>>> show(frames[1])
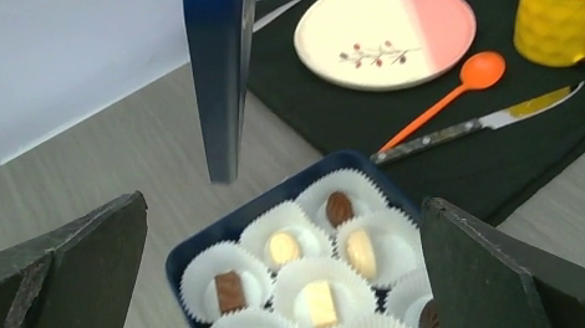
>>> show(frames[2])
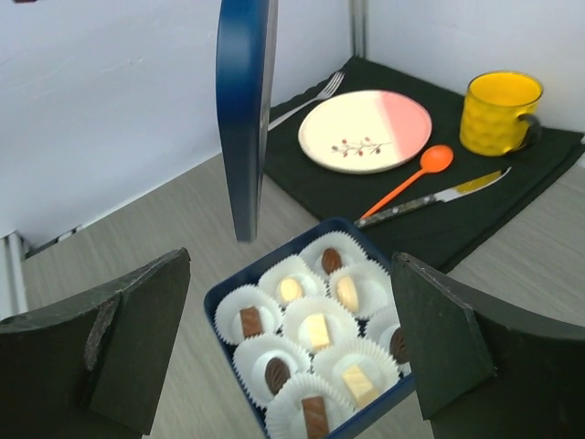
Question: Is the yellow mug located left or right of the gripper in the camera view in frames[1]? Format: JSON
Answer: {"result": "right"}

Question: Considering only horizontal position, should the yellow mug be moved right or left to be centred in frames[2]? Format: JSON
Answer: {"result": "left"}

